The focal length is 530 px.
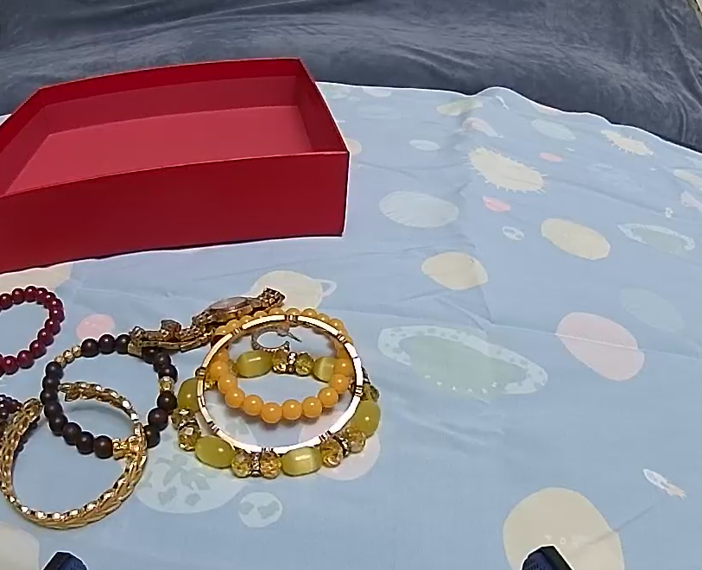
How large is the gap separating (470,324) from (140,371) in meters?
0.148

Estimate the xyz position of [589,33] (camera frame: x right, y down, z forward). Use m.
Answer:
(0.599, -0.669, 1.160)

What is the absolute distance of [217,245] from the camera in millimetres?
285

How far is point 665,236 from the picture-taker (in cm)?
35.1

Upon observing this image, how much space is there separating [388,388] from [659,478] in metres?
0.119

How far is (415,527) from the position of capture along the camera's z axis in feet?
0.527

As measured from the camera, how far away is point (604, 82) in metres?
0.999

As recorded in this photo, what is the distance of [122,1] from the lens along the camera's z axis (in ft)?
3.750

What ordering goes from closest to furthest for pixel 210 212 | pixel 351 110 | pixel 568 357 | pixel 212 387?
pixel 212 387
pixel 568 357
pixel 210 212
pixel 351 110

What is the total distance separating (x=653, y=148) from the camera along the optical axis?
526mm

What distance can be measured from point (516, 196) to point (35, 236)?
0.304 metres

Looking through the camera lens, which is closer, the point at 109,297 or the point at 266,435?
the point at 266,435

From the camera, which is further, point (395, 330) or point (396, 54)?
point (396, 54)

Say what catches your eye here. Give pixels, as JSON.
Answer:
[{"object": "woven gold bangle", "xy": [71, 460]}]

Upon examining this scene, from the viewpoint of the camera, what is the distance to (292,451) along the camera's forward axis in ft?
0.580

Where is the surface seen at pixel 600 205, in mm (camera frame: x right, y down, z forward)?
(187, -68, 374)

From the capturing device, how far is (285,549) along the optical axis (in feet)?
0.493

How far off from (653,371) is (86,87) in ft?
1.574
